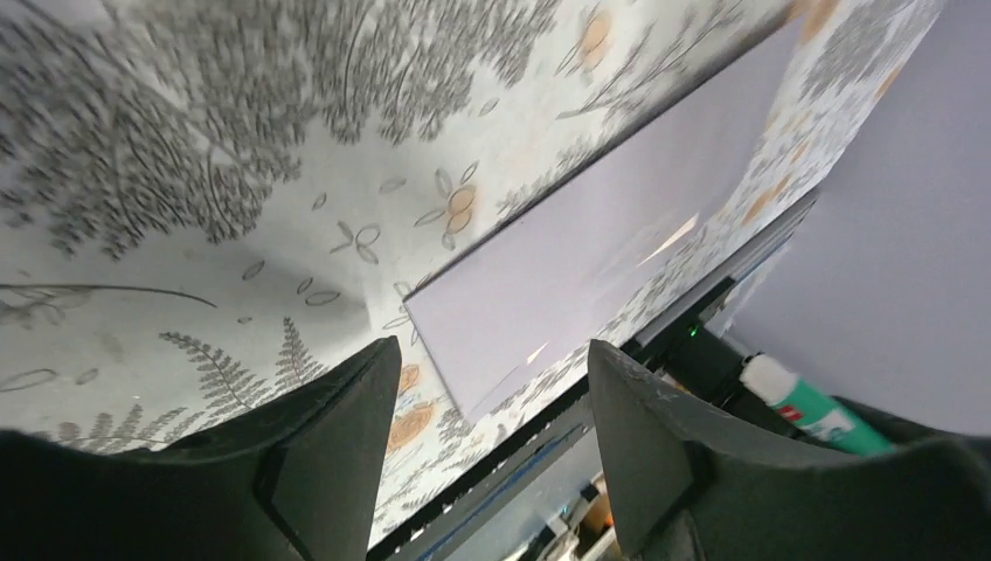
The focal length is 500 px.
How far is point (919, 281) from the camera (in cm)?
61.2
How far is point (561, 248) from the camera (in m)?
0.215
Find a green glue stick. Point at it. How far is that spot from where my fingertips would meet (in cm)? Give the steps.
Where the fingertips would meet: pixel (490, 349), depth: about 14.9 cm
Green glue stick: pixel (810, 409), depth: about 22.8 cm
Forward = object depth - fingertip depth = 22.8 - 14.9 = 7.9 cm
Right of the fingertips: about 14.5 cm
Down from the fingertips: about 3.8 cm
Distance = sqrt(forward^2 + right^2 + down^2) = sqrt(7.9^2 + 14.5^2 + 3.8^2) = 16.9 cm
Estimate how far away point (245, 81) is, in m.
0.087
